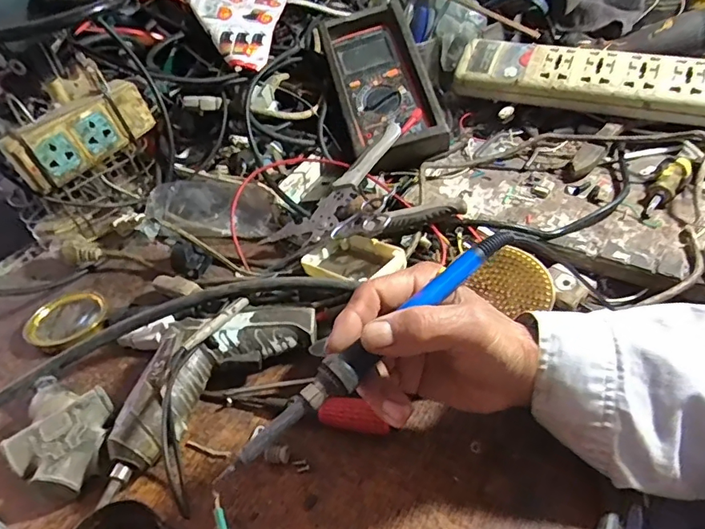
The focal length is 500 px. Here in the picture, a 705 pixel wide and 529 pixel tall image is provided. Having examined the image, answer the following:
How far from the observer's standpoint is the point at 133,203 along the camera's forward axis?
0.58m

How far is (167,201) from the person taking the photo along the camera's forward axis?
1.830 ft

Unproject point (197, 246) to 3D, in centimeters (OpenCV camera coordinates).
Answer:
(-15.4, -1.8, 50.8)

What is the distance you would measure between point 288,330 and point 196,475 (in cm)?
12.2

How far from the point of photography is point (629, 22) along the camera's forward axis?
71.8 centimetres

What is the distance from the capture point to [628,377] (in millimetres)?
293

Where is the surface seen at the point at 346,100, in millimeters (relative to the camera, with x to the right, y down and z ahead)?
(-6, -191, 582)

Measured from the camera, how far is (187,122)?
0.62m

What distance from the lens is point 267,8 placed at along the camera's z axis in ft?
2.12

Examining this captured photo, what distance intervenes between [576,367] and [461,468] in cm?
11.0

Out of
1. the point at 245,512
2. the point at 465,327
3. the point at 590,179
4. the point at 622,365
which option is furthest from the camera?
the point at 590,179

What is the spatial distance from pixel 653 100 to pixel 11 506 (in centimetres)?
68.9

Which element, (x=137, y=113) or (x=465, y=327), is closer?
(x=465, y=327)

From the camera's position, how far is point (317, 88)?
64.5 centimetres

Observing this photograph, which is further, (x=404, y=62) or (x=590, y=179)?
(x=404, y=62)

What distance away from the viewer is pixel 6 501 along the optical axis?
36.0 cm

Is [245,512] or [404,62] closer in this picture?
[245,512]

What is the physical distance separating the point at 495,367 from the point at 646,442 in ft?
0.36

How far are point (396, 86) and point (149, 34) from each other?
0.32m

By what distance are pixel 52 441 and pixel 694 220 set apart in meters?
0.56

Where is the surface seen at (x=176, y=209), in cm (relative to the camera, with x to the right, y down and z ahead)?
(-19.3, -6.1, 56.4)

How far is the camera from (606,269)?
17.44 inches

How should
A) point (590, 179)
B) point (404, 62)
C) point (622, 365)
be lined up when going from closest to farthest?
1. point (622, 365)
2. point (590, 179)
3. point (404, 62)
